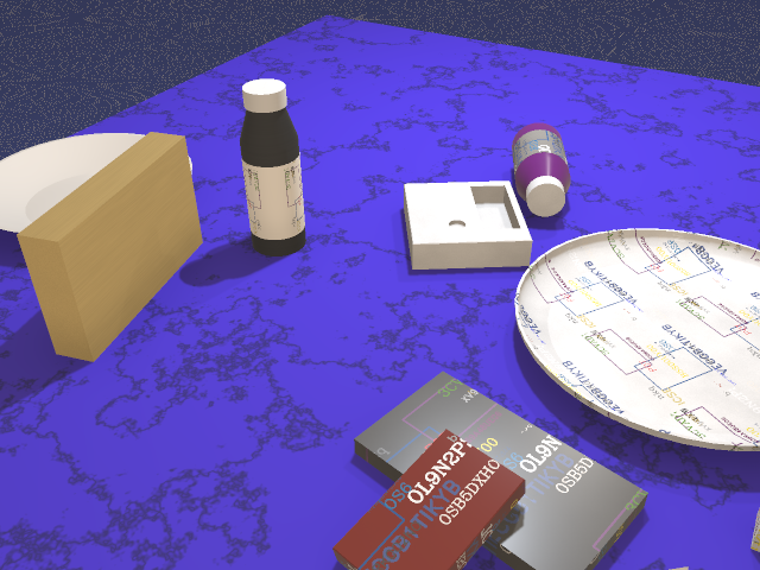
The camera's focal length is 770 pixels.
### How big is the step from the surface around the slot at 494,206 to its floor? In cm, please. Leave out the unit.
1.5

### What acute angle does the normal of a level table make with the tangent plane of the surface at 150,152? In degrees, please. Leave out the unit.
90

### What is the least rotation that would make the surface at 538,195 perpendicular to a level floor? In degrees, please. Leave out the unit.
1

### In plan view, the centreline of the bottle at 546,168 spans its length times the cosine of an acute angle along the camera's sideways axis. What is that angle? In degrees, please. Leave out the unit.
85

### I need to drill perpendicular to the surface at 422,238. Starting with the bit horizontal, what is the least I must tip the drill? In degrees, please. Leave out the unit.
88

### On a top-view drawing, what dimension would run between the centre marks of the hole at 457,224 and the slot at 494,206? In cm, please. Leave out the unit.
4.1

